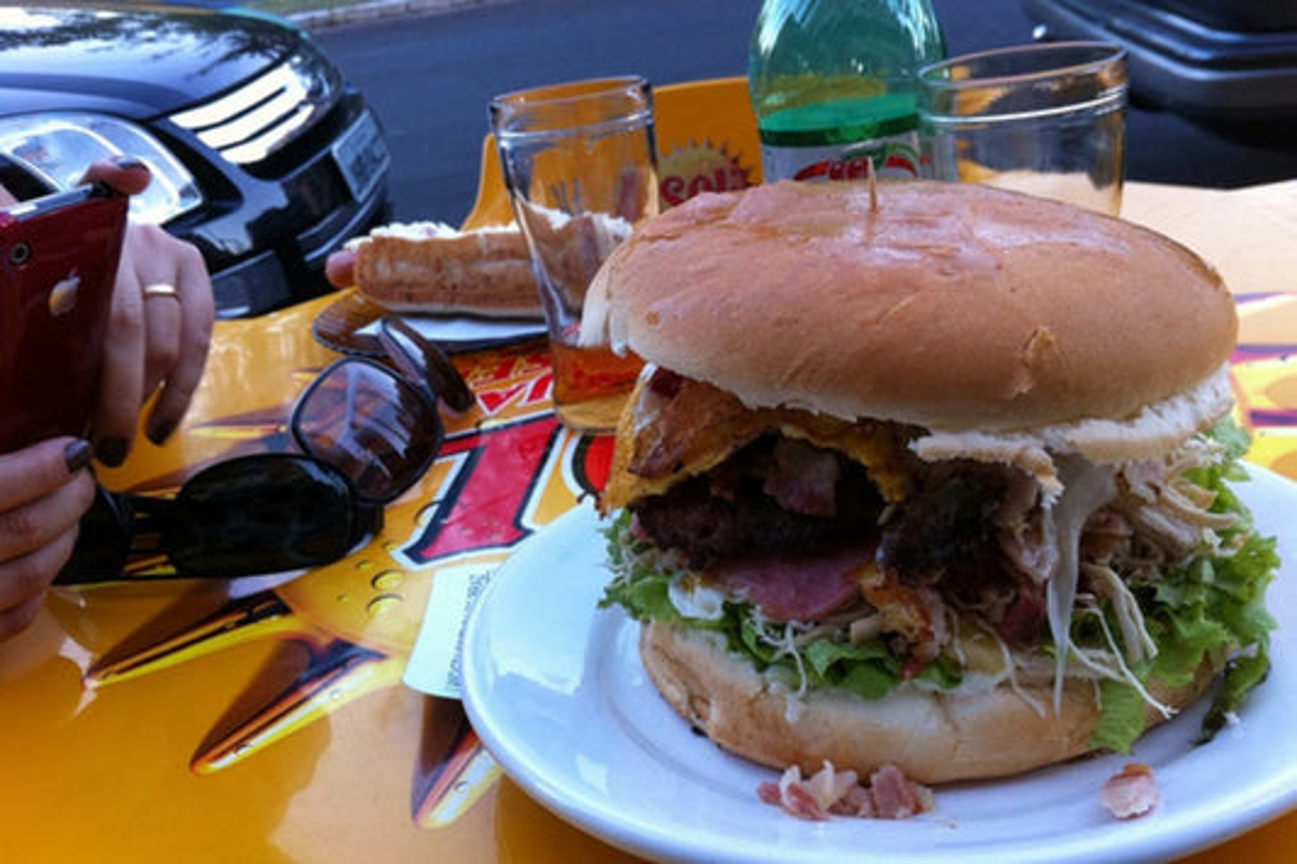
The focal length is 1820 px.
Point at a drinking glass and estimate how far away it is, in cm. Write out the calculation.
Pixel: (580, 217)
Opposite edges: (575, 81), (585, 429)
Size in pixels = √((585 − 575)² + (429 − 81)²) = 348 px
Real size ≈ 11.6 cm
Distance from the camera = focal length × real size ÷ size in pixels = 1820 × 11.6 ÷ 348 = 60.7 cm
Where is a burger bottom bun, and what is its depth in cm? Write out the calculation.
Pixel: (869, 721)
Opposite edges: (660, 692), (1191, 702)
Size in pixels = √((1191 − 660)² + (702 − 692)²) = 531 px
Real size ≈ 11.7 cm
Distance from the camera = focal length × real size ÷ size in pixels = 1820 × 11.7 ÷ 531 = 40.1 cm
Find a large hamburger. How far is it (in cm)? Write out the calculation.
Pixel: (928, 475)
Opposite edges: (582, 334), (1269, 616)
Size in pixels = √((1269 − 582)² + (616 − 334)²) = 743 px
Real size ≈ 16.6 cm
Distance from the camera = focal length × real size ÷ size in pixels = 1820 × 16.6 ÷ 743 = 40.7 cm
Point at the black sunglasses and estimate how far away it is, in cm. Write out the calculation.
Pixel: (290, 487)
Opposite edges: (57, 580), (465, 385)
Size in pixels = √((465 − 57)² + (580 − 385)²) = 452 px
Real size ≈ 13.1 cm
Distance from the camera = focal length × real size ÷ size in pixels = 1820 × 13.1 ÷ 452 = 52.7 cm
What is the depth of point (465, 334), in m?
0.678
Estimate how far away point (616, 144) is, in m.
0.610
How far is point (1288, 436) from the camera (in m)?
0.523
